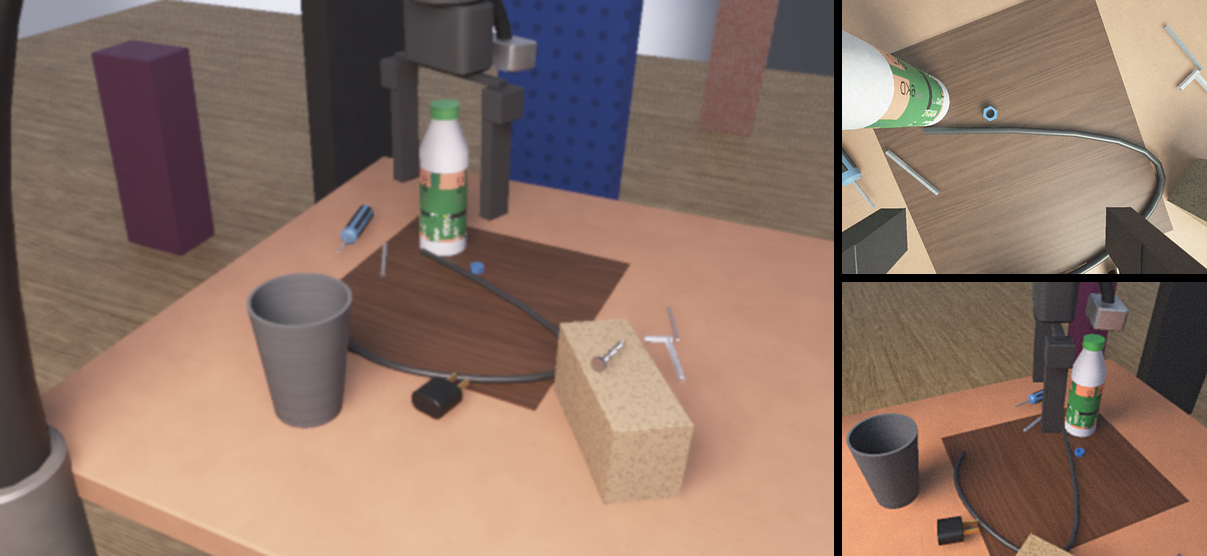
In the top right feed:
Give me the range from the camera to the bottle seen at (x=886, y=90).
about 11.7 cm
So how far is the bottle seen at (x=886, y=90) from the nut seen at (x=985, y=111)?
about 10.3 cm
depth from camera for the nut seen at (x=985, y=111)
about 21.3 cm
